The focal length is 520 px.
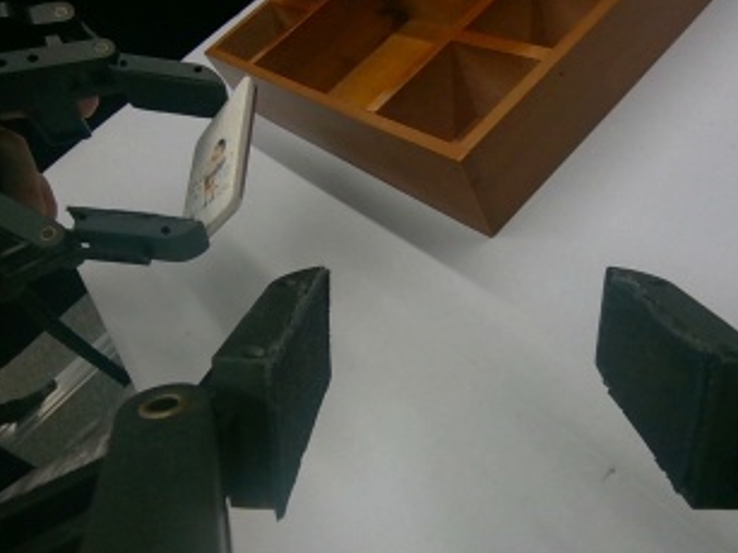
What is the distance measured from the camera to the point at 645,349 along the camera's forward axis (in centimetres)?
8.1

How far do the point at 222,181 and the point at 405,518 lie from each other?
0.137 metres

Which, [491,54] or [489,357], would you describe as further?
[491,54]

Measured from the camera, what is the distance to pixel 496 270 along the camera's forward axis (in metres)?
0.225

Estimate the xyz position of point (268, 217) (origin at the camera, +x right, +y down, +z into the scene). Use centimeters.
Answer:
(-6.0, -3.6, 32.1)

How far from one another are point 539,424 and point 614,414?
25 millimetres

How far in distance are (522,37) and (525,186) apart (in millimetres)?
101

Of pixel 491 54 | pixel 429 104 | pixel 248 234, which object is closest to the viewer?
pixel 491 54

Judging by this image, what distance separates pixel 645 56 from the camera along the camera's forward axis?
242 mm

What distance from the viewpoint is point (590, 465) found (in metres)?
0.166

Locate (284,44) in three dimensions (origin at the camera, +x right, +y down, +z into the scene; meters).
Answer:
(-0.053, -0.147, 0.336)

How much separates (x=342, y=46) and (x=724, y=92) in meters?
0.237

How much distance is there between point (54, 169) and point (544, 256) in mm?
485

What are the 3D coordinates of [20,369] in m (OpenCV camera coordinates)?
(-0.924, 0.247, 1.479)

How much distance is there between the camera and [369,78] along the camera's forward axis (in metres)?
0.356

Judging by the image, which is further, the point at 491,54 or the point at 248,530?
the point at 491,54

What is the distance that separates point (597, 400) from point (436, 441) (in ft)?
0.199

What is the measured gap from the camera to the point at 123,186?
1.412 ft

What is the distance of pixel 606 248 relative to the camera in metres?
0.206

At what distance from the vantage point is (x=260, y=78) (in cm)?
31.7

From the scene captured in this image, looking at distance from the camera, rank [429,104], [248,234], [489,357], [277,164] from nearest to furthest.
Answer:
[489,357] < [429,104] < [248,234] < [277,164]

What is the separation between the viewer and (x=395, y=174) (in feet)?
0.876
